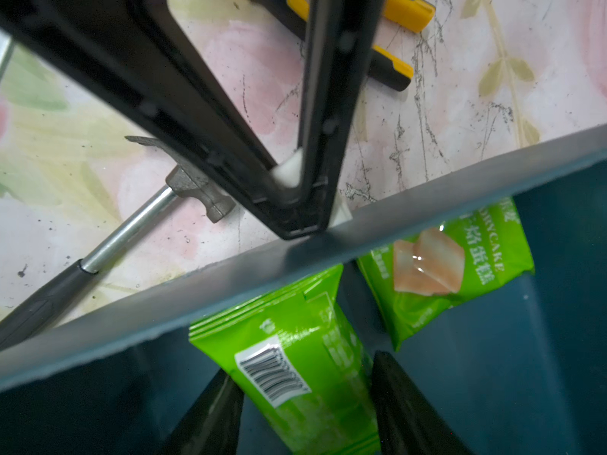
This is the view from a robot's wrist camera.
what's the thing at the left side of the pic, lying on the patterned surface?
It's a claw hammer with a metal shaft and a dark grip.
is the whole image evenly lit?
No, the inside of the bin is darker than the tabletop, especially toward the bottom corners.
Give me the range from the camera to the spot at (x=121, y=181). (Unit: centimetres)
15.5 cm
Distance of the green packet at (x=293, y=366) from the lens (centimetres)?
7.7 cm
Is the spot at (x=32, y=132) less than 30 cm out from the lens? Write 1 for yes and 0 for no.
1
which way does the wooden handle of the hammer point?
The handle isn't wooden; it's metal with a dark grip, pointing to the lower left.
